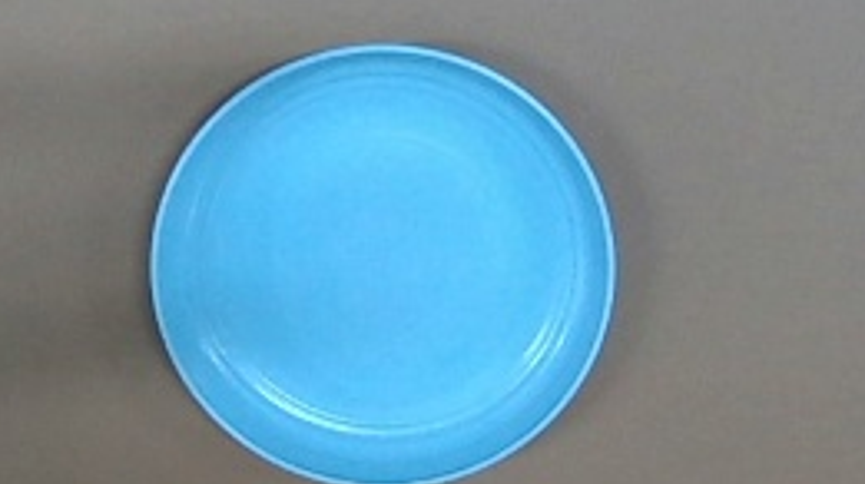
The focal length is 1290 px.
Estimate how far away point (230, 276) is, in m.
0.569
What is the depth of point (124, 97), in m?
0.555
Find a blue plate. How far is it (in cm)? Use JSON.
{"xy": [379, 266], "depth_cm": 56.6}
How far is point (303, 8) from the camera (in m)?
0.543
